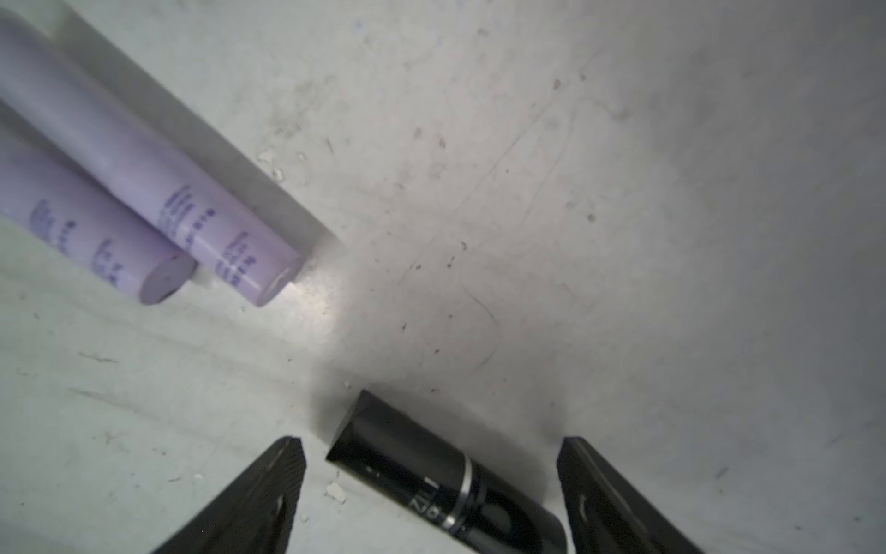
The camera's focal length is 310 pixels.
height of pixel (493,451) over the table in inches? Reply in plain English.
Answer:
Its height is 0.0 inches.
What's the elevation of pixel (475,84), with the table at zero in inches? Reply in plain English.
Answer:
It's 0.0 inches up.
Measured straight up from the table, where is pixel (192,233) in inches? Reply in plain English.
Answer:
Its height is 0.6 inches.
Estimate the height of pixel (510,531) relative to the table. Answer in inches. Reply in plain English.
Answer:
It's 0.8 inches up.
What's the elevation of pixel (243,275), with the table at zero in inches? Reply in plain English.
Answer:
Its height is 0.7 inches.
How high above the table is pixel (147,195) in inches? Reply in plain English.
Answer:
Its height is 0.6 inches.
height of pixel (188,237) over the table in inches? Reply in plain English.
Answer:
It's 0.6 inches up.
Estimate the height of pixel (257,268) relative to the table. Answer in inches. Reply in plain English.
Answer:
It's 0.6 inches up.
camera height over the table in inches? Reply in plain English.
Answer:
The camera is at 3.3 inches.
